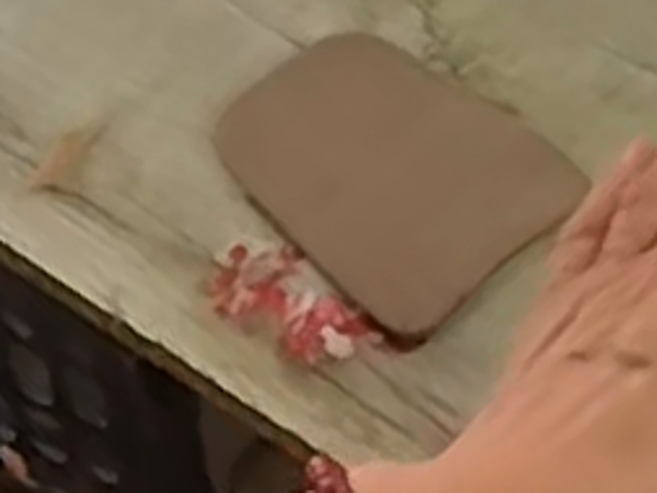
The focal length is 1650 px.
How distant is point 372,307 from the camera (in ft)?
1.759

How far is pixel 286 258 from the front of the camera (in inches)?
21.55

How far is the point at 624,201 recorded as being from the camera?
443mm

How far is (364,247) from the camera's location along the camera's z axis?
546mm

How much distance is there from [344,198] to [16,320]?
0.617 ft

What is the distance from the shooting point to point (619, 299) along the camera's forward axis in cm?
41.7

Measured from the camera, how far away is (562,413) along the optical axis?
0.397m

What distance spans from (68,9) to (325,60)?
0.102 m

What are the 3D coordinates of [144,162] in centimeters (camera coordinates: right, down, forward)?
(-6.4, -2.9, 57.0)

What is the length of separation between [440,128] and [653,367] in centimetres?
19.9

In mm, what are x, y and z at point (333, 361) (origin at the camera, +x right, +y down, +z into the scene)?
(2, 37, 527)

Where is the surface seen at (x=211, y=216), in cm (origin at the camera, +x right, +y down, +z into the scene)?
(-3.9, -1.0, 55.6)

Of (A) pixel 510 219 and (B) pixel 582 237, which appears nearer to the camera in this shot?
(B) pixel 582 237

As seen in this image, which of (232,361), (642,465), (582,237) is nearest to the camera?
(642,465)

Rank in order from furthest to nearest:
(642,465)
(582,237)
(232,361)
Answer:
1. (232,361)
2. (582,237)
3. (642,465)

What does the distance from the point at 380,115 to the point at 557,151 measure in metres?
0.062

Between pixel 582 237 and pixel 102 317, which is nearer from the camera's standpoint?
pixel 582 237

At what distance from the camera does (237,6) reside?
0.624 meters

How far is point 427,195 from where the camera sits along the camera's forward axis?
0.556 metres

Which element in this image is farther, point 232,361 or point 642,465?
point 232,361

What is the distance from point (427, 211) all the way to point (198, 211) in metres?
0.077

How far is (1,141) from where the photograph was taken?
58.1cm

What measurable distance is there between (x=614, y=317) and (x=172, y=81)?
0.236 metres
